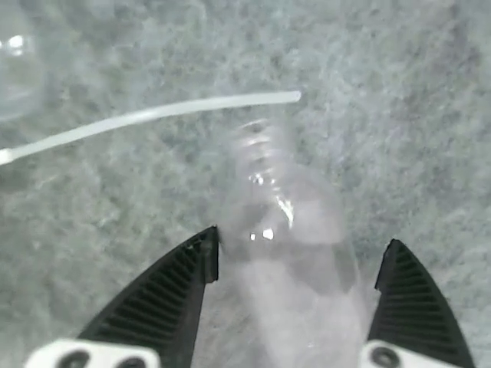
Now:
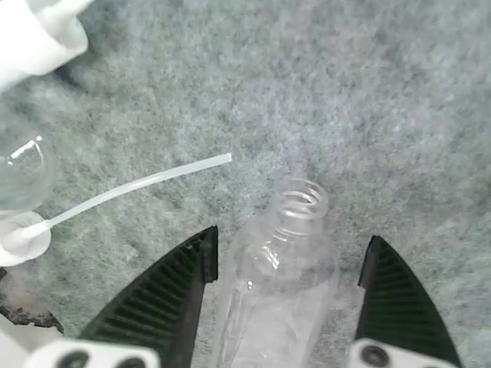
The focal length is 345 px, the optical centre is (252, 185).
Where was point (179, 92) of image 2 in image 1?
[232, 18]
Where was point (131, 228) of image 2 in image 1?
[120, 182]
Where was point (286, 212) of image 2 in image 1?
moved
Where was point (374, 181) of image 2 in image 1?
[404, 160]
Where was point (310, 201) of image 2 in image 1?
moved
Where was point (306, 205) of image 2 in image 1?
moved
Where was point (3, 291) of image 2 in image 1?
out of view
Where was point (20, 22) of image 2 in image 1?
out of view
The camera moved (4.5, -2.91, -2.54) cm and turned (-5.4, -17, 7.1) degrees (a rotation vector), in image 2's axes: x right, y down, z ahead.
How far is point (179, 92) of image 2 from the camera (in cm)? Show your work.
In image 1: (232, 18)
Lens distortion: small
Corrected for the turn = (232, 18) rotated by (5.4, 17, -7.1) degrees = (313, -30)
Shift in x = 313 − 179 = 134 px
Pixels from centre = 313 − 252 = 61 px
Depth = (focal length × move right − pixels from centre × move ahead) ÷ shift = (345 × 4.5 − 61 × (-2.54)) ÷ 134 = (1552.5 − (-154.94)) ÷ 134 = 1707.44 ÷ 134 = 12.7 cm
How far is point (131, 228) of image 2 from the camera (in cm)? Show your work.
In image 1: (120, 182)
Lens distortion: small
Corrected for the turn = (120, 182) rotated by (5.4, 17, -7.1) degrees = (226, 160)
Shift in x = 226 − 131 = 95 px
Pixels from centre = 226 − 252 = -26 px
Depth = (focal length × move right − pixels from centre × move ahead) ÷ shift = (345 × 4.5 − (-26) × (-2.54)) ÷ 95 = (1552.5 − 66.04) ÷ 95 = 1486.46 ÷ 95 = 15.6 cm
